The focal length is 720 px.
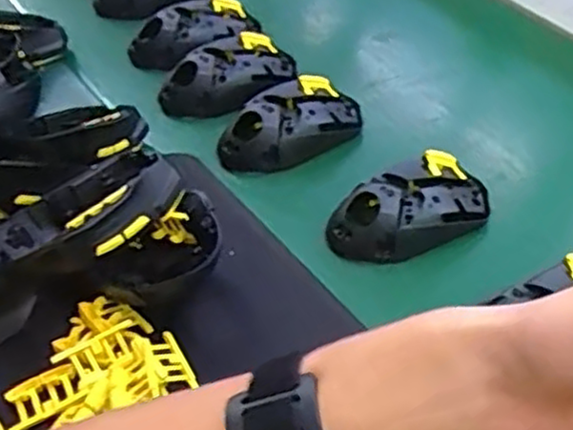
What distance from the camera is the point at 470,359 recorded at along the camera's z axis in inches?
10.26

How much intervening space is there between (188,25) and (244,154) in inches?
7.31

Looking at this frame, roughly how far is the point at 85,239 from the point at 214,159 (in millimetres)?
180

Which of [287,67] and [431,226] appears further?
[287,67]

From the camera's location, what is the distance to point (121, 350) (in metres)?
0.432

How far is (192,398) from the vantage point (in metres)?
0.299

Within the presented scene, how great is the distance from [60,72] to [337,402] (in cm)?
47.0

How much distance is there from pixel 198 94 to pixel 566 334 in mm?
438

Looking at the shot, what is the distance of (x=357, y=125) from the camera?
586 millimetres

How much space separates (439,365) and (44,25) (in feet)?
1.736

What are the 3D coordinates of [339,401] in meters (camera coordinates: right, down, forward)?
(0.021, 0.070, 0.273)

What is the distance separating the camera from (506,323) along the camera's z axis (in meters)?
0.251

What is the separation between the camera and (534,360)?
0.240 m

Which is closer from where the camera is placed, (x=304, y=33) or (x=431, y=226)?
(x=431, y=226)

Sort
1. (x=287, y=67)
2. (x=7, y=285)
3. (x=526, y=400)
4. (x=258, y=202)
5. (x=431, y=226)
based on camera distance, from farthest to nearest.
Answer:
1. (x=287, y=67)
2. (x=258, y=202)
3. (x=431, y=226)
4. (x=7, y=285)
5. (x=526, y=400)

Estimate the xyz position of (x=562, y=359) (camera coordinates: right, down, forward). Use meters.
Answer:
(0.093, 0.049, 0.233)

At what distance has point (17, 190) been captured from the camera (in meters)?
0.476

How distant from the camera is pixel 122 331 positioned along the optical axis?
1.426ft

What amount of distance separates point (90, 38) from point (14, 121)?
0.203 meters

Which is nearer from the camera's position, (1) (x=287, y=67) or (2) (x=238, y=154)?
(2) (x=238, y=154)

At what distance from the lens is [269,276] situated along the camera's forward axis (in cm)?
51.4

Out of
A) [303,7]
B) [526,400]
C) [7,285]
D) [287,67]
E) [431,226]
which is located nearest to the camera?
[526,400]

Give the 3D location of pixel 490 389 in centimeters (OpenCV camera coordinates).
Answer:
(7.5, 6.4, 25.6)
